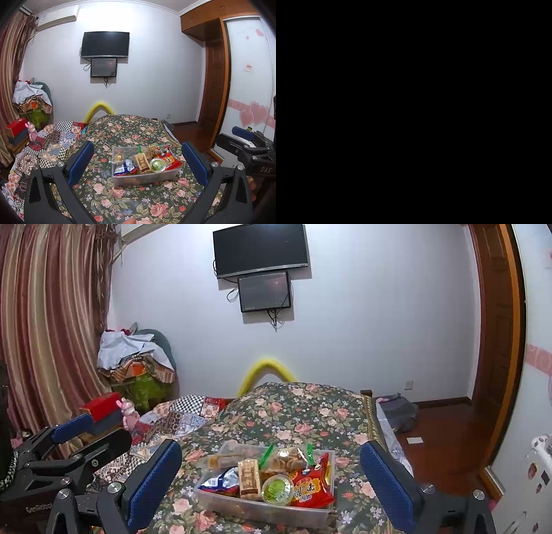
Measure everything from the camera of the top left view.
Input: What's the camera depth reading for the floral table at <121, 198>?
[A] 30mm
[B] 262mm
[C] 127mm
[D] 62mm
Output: B
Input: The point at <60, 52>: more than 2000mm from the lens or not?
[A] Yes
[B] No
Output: B
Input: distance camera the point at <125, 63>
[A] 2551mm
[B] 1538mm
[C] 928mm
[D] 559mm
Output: B
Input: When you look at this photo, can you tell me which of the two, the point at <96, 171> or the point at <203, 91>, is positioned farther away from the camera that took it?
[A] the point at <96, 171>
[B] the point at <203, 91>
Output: B
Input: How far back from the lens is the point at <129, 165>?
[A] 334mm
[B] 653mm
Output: A
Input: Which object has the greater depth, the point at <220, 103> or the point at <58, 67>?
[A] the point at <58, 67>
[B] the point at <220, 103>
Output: B
